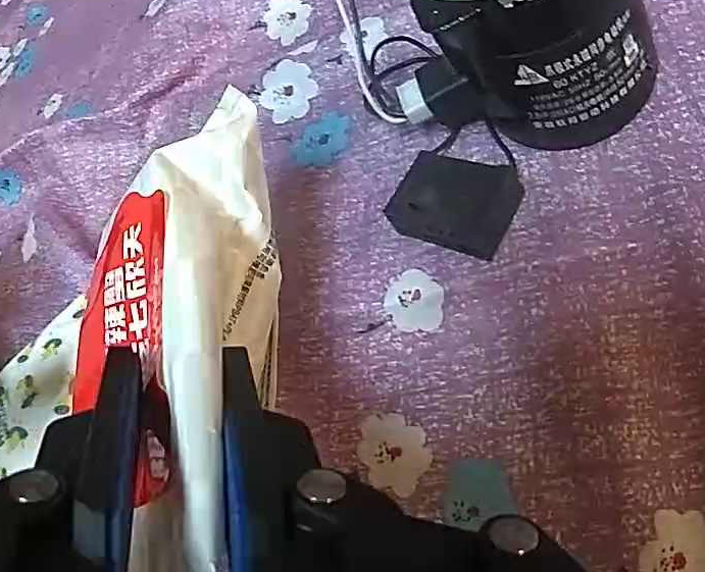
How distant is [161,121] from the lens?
0.242 meters

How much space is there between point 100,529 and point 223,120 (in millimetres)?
105

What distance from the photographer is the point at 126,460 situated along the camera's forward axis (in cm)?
8.6

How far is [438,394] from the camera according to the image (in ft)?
0.471

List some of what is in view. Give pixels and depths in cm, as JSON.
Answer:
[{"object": "red-and-white tissue bag", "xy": [193, 289], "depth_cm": 11.6}]

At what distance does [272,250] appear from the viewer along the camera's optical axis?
137 millimetres

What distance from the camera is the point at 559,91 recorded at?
13.7 centimetres

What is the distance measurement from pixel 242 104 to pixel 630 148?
0.326 ft

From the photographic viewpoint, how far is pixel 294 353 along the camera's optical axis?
6.59 inches

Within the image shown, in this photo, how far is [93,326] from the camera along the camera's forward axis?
127 mm

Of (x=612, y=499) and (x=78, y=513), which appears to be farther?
(x=612, y=499)

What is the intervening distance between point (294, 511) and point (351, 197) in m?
0.114

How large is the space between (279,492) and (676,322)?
0.295 feet

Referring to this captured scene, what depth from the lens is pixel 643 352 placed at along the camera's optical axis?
0.406ft

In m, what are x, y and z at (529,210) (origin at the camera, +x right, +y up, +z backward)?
(0.045, 0.017, -0.152)

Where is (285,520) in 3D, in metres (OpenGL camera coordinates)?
(-0.008, -0.033, -0.083)

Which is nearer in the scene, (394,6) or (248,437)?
(248,437)

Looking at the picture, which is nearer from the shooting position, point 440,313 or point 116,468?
point 116,468
